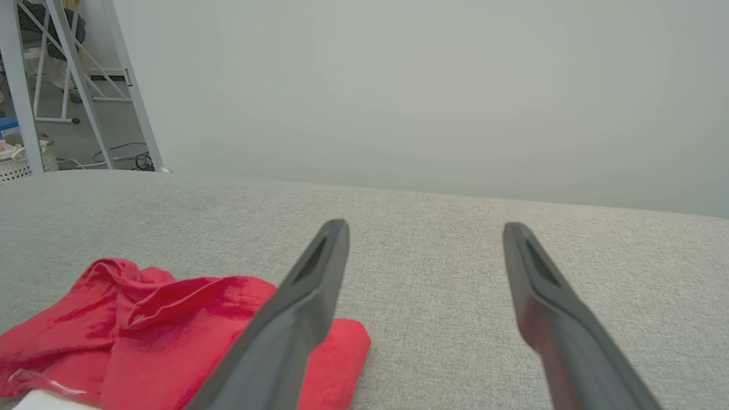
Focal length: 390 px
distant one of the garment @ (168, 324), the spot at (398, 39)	The spot at (398, 39).
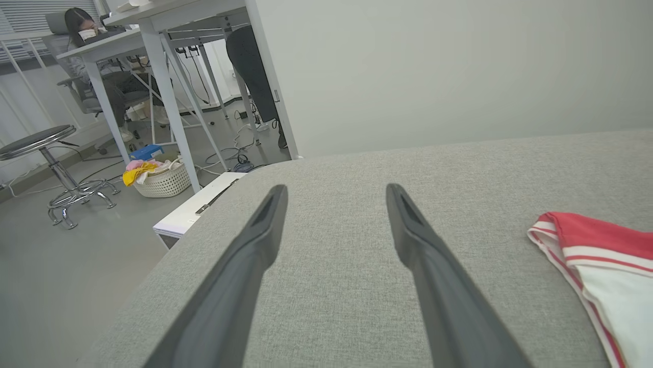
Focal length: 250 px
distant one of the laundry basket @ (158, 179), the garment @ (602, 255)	The laundry basket.
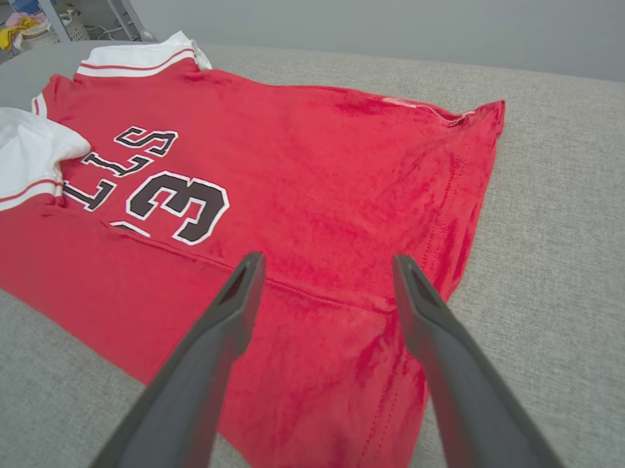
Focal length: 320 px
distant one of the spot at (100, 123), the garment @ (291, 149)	The spot at (100, 123).
